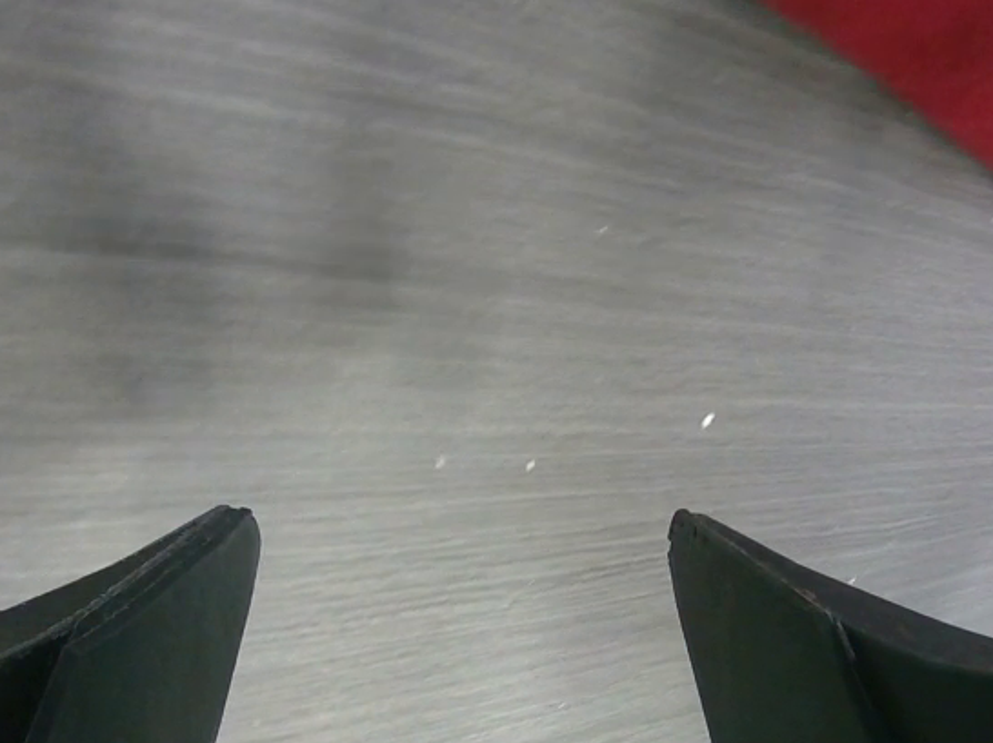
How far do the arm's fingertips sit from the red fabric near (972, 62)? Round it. 22 cm
